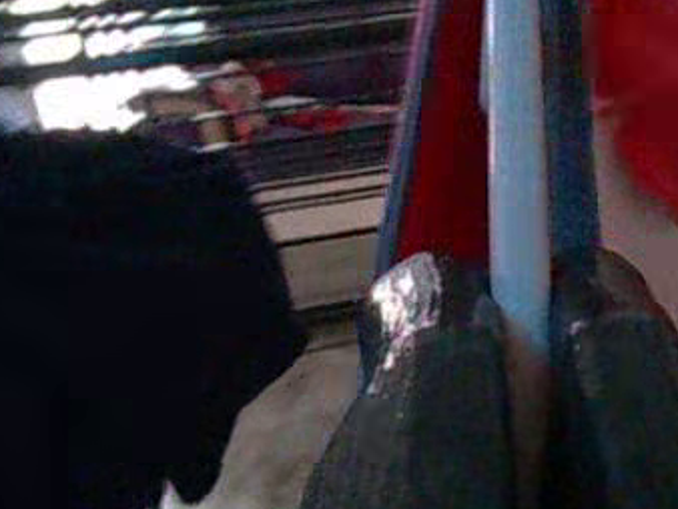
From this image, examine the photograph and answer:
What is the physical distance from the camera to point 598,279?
7.8cm

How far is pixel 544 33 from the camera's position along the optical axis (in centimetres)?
10.6

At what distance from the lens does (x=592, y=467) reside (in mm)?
61

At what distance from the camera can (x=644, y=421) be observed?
0.06 meters

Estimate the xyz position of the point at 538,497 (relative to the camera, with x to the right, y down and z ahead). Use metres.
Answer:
(0.018, 0.022, 0.072)

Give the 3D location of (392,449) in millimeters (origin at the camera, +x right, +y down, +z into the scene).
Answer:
(4, 15, 62)

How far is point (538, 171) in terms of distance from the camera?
0.289ft

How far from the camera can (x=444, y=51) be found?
0.421ft

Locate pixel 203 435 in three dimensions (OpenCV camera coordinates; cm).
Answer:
(-9.9, 13.6, 63.4)

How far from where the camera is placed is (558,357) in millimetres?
74

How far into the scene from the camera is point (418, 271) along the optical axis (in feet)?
0.27

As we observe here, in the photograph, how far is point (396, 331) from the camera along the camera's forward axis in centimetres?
7.5
